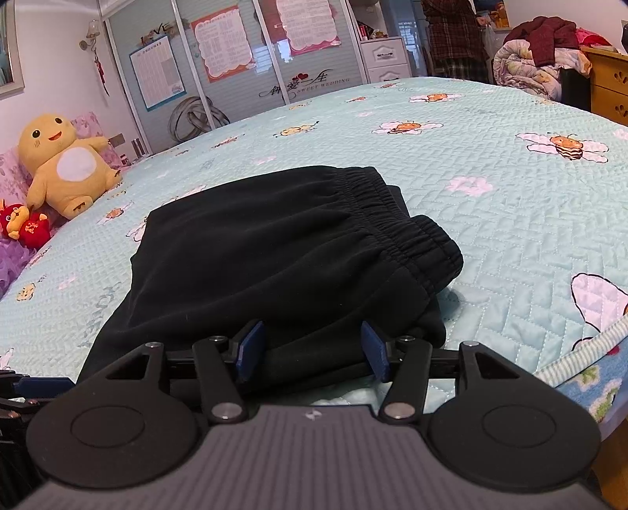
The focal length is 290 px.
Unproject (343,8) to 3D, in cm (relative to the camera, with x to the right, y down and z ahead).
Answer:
(21.4, -199.2, 170.9)

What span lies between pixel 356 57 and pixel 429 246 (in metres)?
2.444

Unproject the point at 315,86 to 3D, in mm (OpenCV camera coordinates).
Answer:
(-8, -1390, 2110)

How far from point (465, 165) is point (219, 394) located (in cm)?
37.9

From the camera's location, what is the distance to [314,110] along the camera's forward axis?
0.989 meters

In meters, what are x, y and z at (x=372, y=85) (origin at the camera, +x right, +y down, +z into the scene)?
(0.286, -0.870, 1.288)

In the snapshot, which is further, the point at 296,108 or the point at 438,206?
the point at 296,108

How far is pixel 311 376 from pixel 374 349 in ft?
0.192

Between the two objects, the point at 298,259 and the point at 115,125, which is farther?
the point at 115,125

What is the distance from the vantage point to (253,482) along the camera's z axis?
0.037 m

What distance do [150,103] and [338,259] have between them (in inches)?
106.93

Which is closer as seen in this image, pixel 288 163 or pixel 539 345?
pixel 539 345

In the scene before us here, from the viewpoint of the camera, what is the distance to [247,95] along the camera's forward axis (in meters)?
2.124

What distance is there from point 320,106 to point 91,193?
43.40 inches

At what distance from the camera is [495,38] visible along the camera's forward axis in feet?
4.366

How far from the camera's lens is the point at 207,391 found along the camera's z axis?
0.203ft

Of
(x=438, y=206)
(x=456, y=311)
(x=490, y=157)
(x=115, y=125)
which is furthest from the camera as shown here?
(x=115, y=125)

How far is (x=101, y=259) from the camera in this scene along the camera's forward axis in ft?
1.434

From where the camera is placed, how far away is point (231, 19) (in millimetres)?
1710

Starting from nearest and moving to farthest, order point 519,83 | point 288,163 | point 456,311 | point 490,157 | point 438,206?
point 456,311 < point 438,206 < point 490,157 < point 288,163 < point 519,83

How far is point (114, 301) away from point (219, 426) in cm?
34.3

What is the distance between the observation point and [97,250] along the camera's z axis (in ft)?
1.580

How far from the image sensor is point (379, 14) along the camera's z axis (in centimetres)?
203.4
